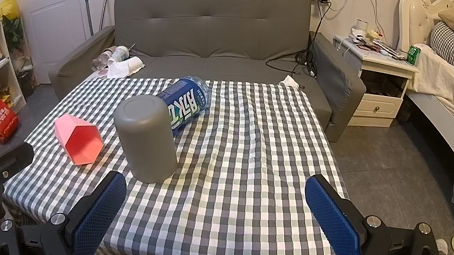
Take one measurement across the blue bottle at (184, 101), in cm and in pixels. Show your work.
Real size ≈ 6.6 cm
Opposite edges: (172, 83), (195, 116)
Size in pixels = sqrt((195 - 172)^2 + (116 - 83)^2) = 40 px
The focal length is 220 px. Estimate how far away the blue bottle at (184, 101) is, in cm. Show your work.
Distance from the camera = focal length * real size / size in pixels = 220 * 6.6 / 40 = 36.3 cm
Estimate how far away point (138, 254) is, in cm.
19.1
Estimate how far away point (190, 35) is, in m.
1.146
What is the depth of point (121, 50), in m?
1.084
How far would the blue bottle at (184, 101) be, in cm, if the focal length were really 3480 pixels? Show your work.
Distance from the camera = focal length * real size / size in pixels = 3480 * 6.6 / 40 = 574.2 cm
